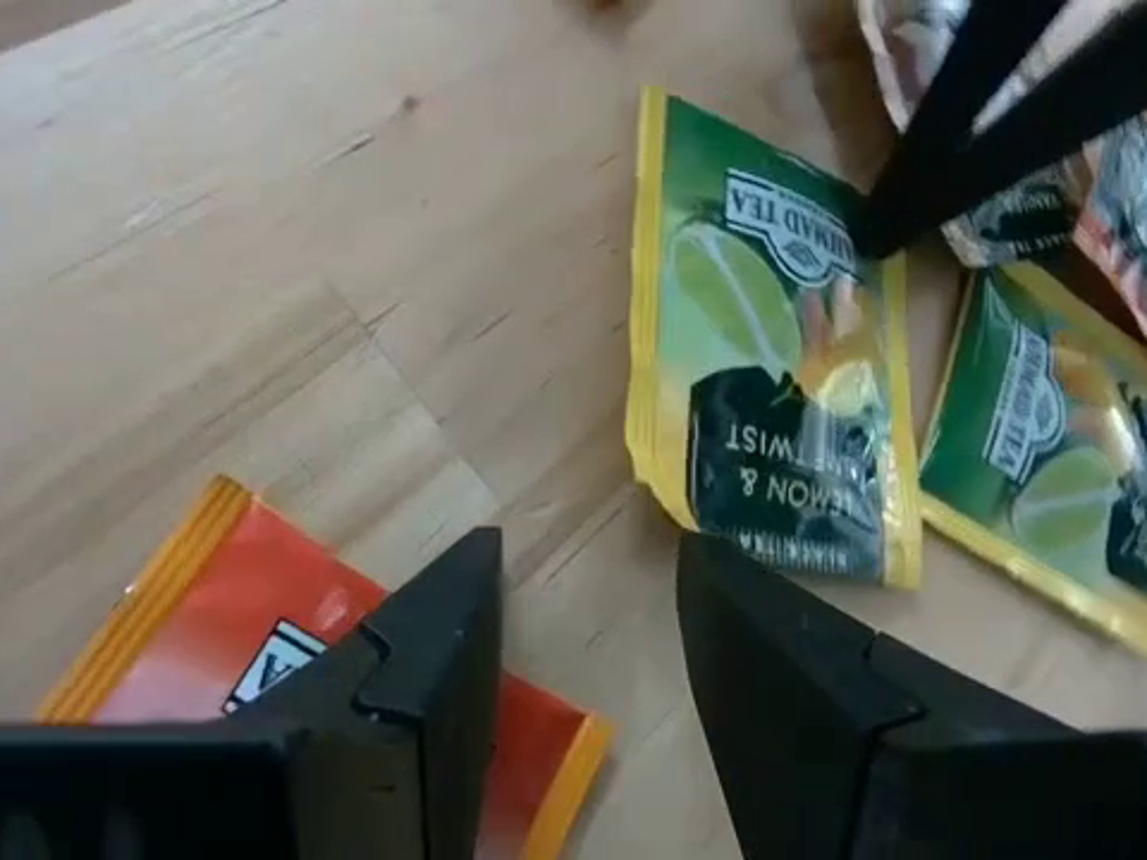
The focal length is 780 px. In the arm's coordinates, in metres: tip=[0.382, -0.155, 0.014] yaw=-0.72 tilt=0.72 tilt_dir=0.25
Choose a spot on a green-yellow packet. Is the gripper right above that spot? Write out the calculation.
Green-yellow packet: at (770, 438)
Where the gripper would land: (581, 573)
Offset right in the picture ~ 0.033 m
Offset up in the picture ~ 0.023 m
Picture right, in the arm's axes = (cos(yaw), sin(yaw)) = (cos(-0.72), sin(-0.72)) = (0.752, -0.659)
Picture up, in the arm's axes = (-sin(yaw), cos(yaw)) = (0.659, 0.752)
Move = offset right * picture right + offset up * picture up = 0.033 * (0.752, -0.659) + 0.023 * (0.659, 0.752) = (0.040, -0.004) m
New position = tip + move = (0.382, -0.155) + (0.040, -0.004) = (0.422, -0.159) m
Distance to move = sqrt(0.040**2 + (-0.004)**2) = 0.040 m
Lined up (within 0.02 m)? 0.040 >= 0.02, so no
